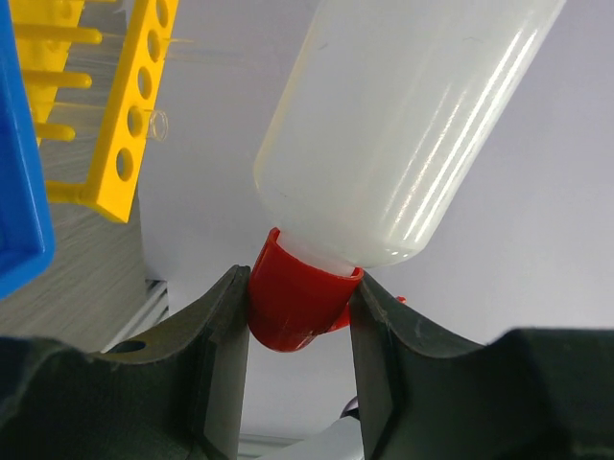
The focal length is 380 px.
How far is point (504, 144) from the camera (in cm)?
47.4
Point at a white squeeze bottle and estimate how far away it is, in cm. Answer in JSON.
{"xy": [401, 85], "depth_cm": 8.5}
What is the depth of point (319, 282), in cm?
10.8
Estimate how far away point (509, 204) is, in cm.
50.3
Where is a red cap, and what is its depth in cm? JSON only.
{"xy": [299, 301], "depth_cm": 11.1}
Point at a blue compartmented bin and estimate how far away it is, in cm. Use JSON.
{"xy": [26, 229], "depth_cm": 18.3}
